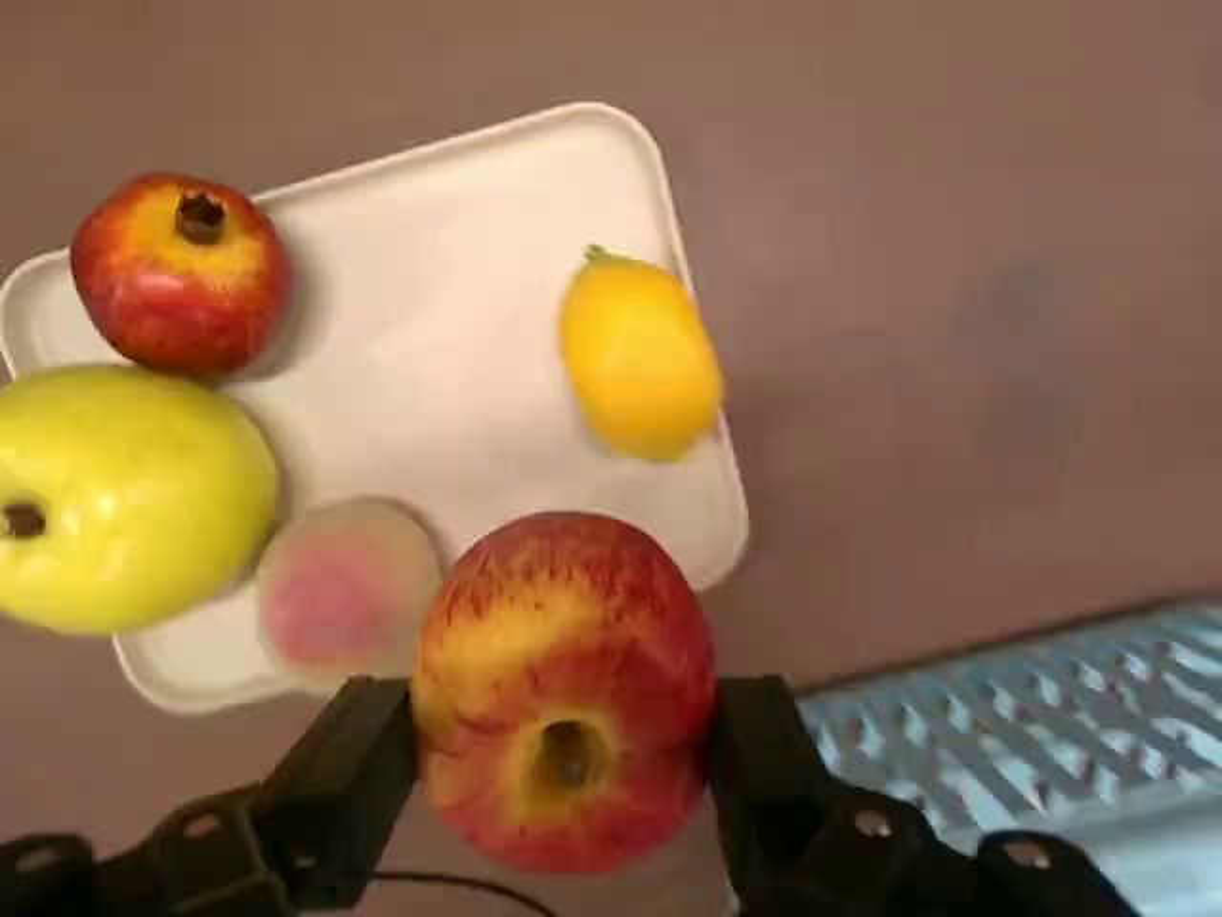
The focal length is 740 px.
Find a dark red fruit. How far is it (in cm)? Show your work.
Position in the image: (184, 274)
Edge pixels: (113, 346), (254, 204)
Size in the image = √((254 - 113)² + (346 - 204)²) = 200 px
Real size ≈ 7.7 cm
Depth = focal length · real size / size in the image = 740 · 7.7 / 200 = 28.5 cm
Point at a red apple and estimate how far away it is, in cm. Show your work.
Position in the image: (566, 692)
Edge pixels: (413, 692), (716, 692)
Size in the image = 716 - 413 = 303 px
Real size ≈ 5.4 cm
Depth = focal length · real size / size in the image = 740 · 5.4 / 303 = 13.2 cm
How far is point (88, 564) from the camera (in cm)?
26.3
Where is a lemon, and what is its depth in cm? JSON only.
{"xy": [642, 358], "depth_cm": 27.9}
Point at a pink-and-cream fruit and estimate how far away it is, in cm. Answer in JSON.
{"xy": [346, 591], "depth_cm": 28.9}
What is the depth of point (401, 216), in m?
0.332
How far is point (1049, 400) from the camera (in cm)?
34.1
